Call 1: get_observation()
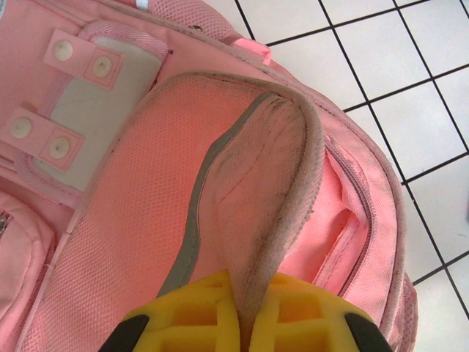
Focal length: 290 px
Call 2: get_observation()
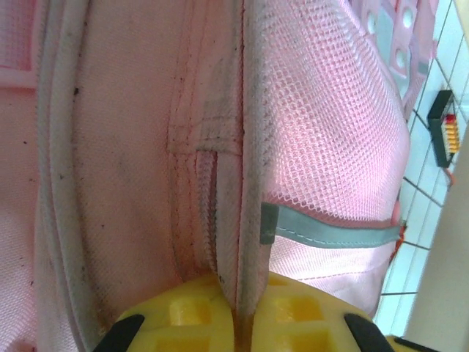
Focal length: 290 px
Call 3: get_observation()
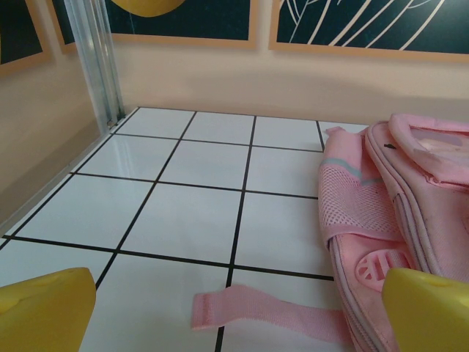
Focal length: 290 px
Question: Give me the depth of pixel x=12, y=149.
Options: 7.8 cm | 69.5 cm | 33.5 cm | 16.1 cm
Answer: 33.5 cm

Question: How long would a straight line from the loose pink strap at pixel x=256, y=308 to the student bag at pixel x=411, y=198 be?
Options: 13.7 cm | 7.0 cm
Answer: 13.7 cm

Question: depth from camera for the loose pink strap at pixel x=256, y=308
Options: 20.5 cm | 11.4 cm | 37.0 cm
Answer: 20.5 cm

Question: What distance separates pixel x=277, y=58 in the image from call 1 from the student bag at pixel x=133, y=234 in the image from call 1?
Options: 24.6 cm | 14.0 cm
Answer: 24.6 cm

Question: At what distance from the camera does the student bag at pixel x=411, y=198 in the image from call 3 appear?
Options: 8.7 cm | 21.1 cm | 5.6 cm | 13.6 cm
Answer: 21.1 cm

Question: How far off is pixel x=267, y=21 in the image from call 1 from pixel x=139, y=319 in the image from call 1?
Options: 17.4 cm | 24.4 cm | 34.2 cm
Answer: 34.2 cm

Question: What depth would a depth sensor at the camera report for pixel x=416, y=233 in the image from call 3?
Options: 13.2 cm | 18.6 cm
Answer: 18.6 cm

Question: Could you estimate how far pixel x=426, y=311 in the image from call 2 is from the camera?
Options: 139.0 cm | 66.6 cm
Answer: 66.6 cm

